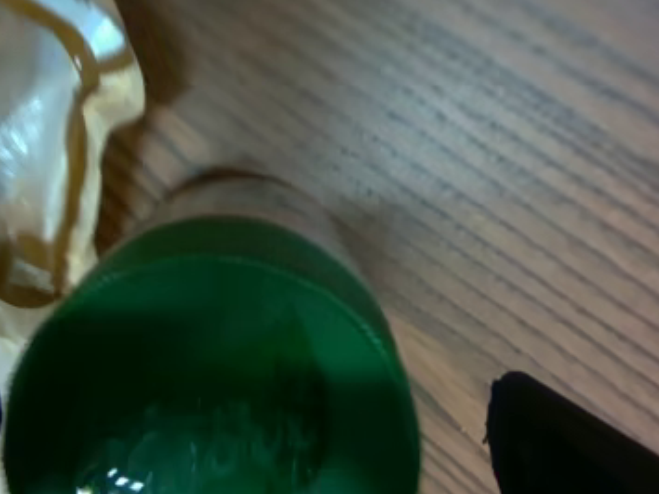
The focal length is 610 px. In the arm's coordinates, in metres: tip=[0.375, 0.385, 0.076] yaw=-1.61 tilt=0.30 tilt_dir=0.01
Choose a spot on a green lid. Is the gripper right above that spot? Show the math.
Green lid: at (210, 392)
Going straight down, the gripper lands at: (255, 400)
Offset right in the image: about -0.006 m
Offset up in the image: about 0.006 m
Image right, in the arm's axes = (cos(yaw), sin(yaw)) = (cos(-1.61), sin(-1.61)) = (-0.039, -0.999)
Image up, in the arm's axes = (-sin(yaw), cos(yaw)) = (0.999, -0.039)
Move = offset right * image right + offset up * image up = -0.006 * (-0.039, -0.999) + 0.006 * (0.999, -0.039) = (0.006, 0.006) m
New position = tip + move = (0.375, 0.385) + (0.006, 0.006) = (0.381, 0.391) m
Length of the move = sqrt(0.006^2 + 0.006^2) = 0.008 m
Lined up (within 0.02 m)? 0.008 < 0.02, so yes
